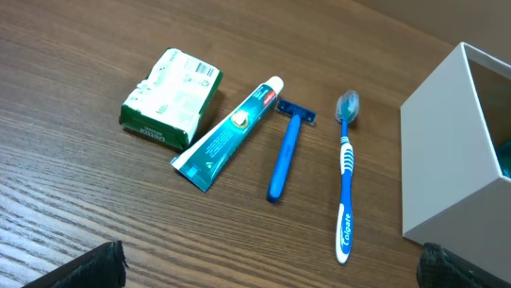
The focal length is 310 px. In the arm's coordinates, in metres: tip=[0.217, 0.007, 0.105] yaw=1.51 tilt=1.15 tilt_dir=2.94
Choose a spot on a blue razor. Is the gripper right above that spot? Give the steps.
Blue razor: at (301, 114)
Going straight down, the gripper lands: below the picture
Offset right in the picture ≈ 0.066 m
Offset up in the picture ≈ 0.187 m
Picture right, in the arm's axes = (cos(yaw), sin(yaw)) = (cos(1.51), sin(1.51)) = (0.061, 0.998)
Picture up, in the arm's axes = (-sin(yaw), cos(yaw)) = (-0.998, 0.061)
Move = offset right × picture right + offset up × picture up = 0.066 × (0.061, 0.998) + 0.187 × (-0.998, 0.061) = (-0.183, 0.077) m
Goal = tip + move = (0.217, 0.007) + (-0.183, 0.077) = (0.034, 0.084) m
Length of the move = √((-0.183)² + 0.077²) = 0.199 m
Lined up (within 0.02 m)? 0.199 ≥ 0.02, so no
